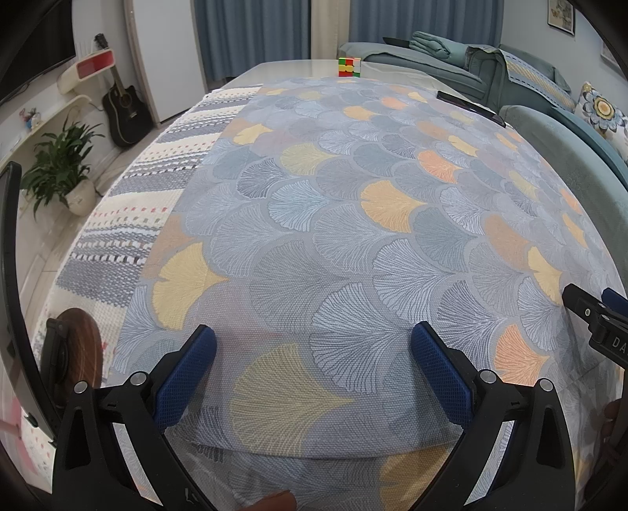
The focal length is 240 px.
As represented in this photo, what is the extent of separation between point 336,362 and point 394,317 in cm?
3.7

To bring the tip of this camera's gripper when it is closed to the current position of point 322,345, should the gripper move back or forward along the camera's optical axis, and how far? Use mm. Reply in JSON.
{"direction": "back", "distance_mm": 22}

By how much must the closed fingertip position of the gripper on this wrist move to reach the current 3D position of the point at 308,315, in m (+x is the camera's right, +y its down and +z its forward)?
(-0.002, -0.007, -0.013)

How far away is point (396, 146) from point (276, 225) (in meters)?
0.160

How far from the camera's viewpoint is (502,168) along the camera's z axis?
21.4 centimetres

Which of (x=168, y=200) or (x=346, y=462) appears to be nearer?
(x=346, y=462)

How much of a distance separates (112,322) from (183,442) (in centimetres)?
9.1

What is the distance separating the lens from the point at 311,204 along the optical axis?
16.5 cm

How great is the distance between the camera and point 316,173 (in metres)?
0.189

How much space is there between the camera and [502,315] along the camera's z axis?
110 millimetres

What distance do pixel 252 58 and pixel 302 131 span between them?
204.3cm

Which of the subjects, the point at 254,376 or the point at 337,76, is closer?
the point at 254,376

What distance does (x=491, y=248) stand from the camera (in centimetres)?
14.1

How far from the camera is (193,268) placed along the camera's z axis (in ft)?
0.442

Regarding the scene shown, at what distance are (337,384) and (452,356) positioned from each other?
5.1cm

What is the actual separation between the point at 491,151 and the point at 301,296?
1.076ft

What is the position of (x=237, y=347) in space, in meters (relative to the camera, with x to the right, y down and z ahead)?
(-0.037, 0.042, 0.107)

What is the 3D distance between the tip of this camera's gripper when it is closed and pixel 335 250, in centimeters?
4.3

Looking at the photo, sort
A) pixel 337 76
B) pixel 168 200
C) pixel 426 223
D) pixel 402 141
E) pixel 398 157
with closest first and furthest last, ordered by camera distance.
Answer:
1. pixel 426 223
2. pixel 168 200
3. pixel 398 157
4. pixel 402 141
5. pixel 337 76

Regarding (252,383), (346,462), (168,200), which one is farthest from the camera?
(168,200)

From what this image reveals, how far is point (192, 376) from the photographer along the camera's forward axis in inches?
3.16

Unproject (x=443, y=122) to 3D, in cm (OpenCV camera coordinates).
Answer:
(19.7, -20.6, 28.2)

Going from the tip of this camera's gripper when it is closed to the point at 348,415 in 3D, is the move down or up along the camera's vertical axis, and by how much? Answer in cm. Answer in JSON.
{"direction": "down", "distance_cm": 3.3}

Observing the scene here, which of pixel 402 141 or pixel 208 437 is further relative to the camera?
pixel 402 141

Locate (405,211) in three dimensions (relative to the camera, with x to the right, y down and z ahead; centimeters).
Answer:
(6.6, -3.4, 16.1)

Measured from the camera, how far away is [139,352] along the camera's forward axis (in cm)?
10.2

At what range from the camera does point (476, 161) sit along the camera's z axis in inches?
8.53
